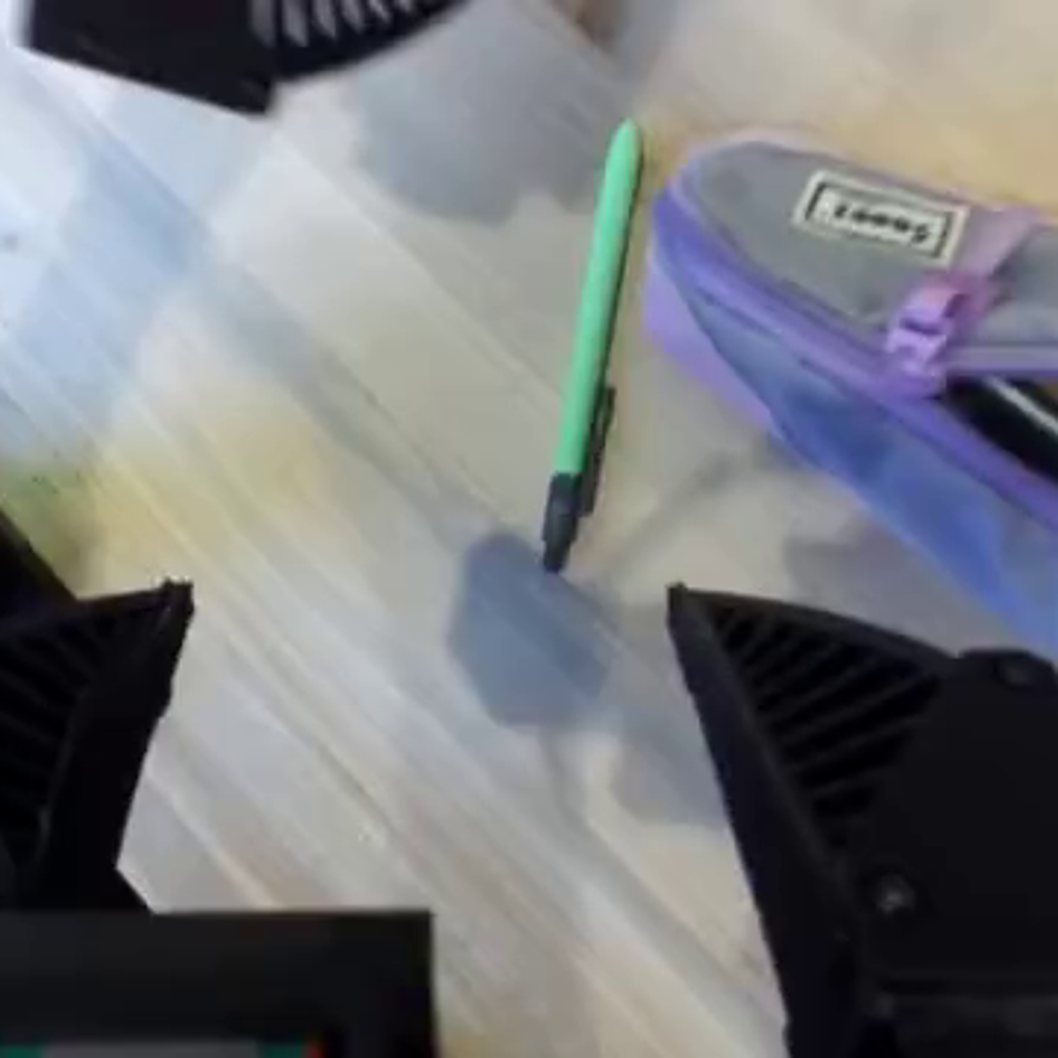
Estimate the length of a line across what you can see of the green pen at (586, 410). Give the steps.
Actual size ≈ 14.5 cm
Edge pixels: (560, 569), (634, 126)
Size in the image = √((634 − 560)² + (569 − 126)²) = 449 px
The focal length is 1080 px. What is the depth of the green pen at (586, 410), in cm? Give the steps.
Distance = focal length × actual size / size in the image = 1080 × 14.5 / 449 = 34.9 cm
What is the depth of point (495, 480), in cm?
37.2
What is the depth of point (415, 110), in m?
0.373
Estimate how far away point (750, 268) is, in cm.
25.4
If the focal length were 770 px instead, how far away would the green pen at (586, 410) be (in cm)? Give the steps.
Distance = focal length × actual size / size in the image = 770 × 14.5 / 449 = 24.9 cm
